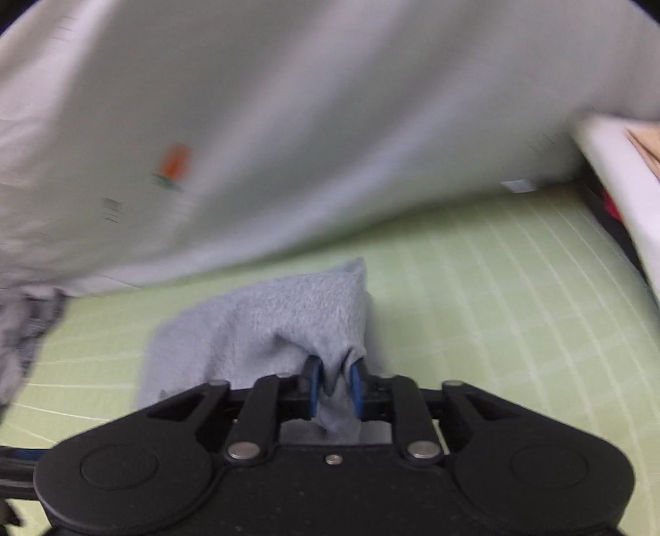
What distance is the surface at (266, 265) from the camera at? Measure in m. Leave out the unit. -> 0.368
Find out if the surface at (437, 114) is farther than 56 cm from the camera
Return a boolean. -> false
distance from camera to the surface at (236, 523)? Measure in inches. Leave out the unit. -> 1.4
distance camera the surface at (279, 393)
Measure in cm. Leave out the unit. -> 8.8
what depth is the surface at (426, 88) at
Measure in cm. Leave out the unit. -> 24.6
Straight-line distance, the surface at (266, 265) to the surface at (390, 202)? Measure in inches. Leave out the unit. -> 6.6
